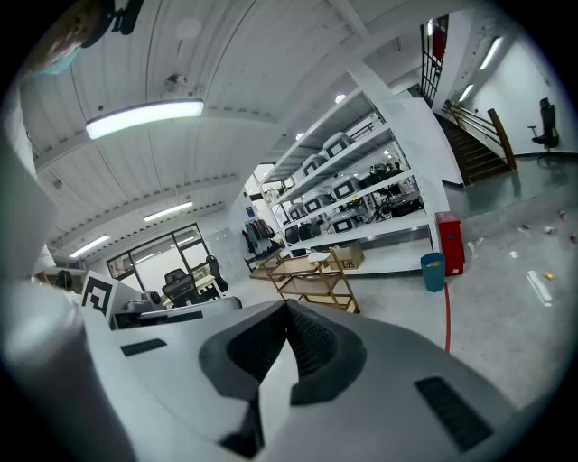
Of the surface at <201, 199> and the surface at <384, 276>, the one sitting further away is the surface at <201, 199>.
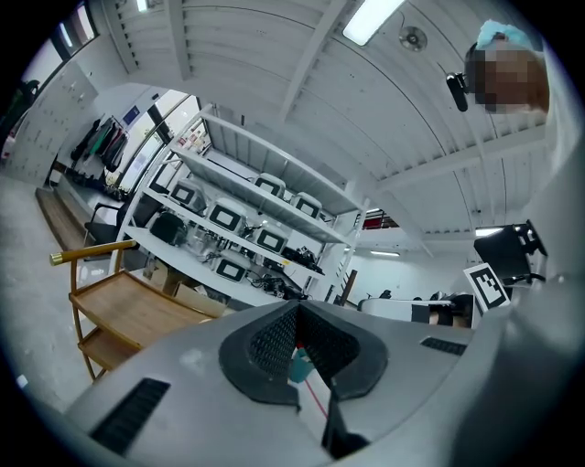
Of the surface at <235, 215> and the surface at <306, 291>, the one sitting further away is the surface at <306, 291>.
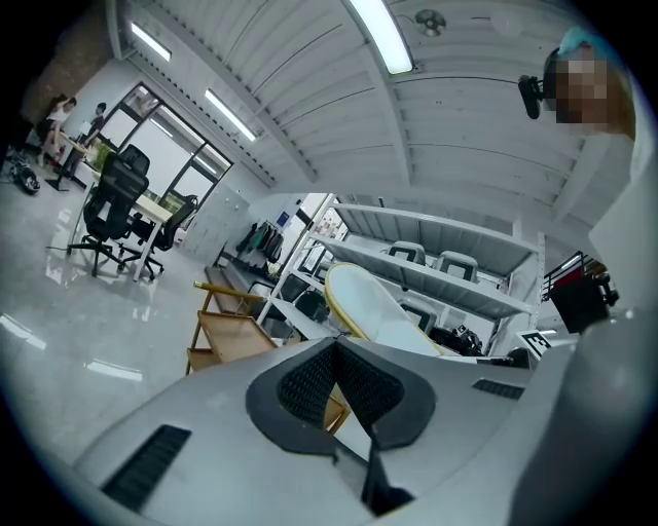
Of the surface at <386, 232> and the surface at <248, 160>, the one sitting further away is the surface at <248, 160>.
